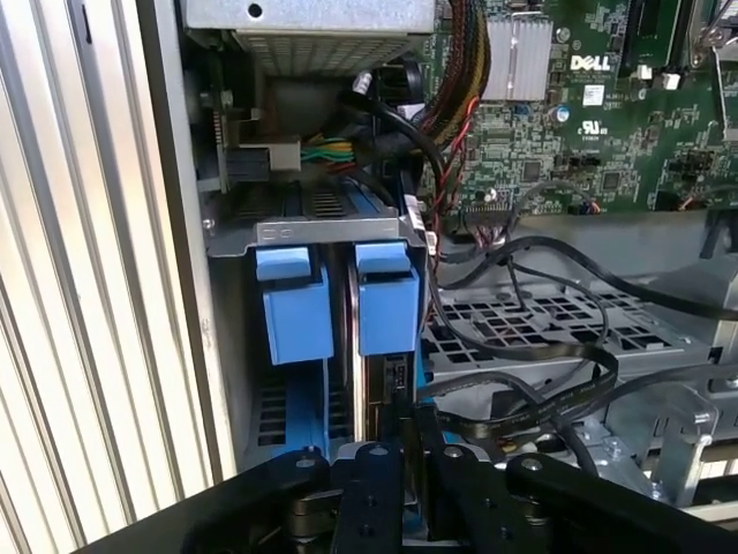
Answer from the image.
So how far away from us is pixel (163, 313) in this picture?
30.3 centimetres

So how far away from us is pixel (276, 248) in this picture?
14.1 centimetres

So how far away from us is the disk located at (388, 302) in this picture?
15.2 centimetres

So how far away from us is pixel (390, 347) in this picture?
15.8 centimetres

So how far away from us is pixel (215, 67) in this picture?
13.8 centimetres

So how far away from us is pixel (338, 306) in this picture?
16.3 centimetres

